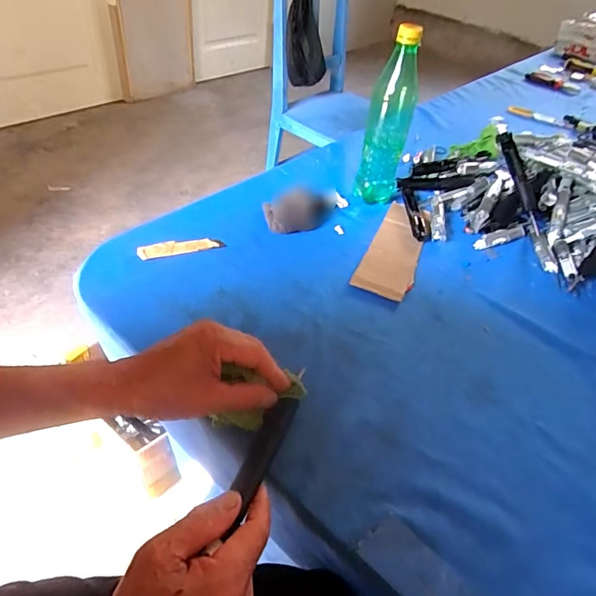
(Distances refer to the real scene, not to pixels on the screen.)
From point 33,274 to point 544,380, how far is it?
145.1 cm

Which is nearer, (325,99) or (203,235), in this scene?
(203,235)

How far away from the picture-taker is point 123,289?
0.50m

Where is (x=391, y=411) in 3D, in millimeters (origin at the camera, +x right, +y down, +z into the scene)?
(89, 108, 423)

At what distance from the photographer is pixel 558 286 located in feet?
1.92

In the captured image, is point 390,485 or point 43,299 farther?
point 43,299

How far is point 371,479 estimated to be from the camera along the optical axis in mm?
368

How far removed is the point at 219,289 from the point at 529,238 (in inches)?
18.02

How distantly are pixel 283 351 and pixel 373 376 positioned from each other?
0.315ft

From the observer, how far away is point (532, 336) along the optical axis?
0.51 m

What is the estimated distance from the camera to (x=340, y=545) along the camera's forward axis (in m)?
0.33

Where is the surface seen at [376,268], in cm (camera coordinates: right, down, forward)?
(10.0, -3.8, 56.5)

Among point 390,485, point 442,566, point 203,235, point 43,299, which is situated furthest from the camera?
point 43,299

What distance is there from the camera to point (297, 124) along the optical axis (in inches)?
57.05

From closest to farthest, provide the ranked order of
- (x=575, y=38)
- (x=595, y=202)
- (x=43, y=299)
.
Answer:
1. (x=595, y=202)
2. (x=43, y=299)
3. (x=575, y=38)

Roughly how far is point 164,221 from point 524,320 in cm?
48.1

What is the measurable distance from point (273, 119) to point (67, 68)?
131.4 cm

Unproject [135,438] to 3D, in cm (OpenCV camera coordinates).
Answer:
(-36.1, 31.3, 98.0)

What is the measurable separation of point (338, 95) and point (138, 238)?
128.0 cm

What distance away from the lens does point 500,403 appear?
17.25 inches

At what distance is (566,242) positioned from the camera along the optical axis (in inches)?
24.90

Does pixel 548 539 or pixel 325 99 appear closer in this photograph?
pixel 548 539

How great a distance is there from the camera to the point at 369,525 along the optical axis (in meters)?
0.34
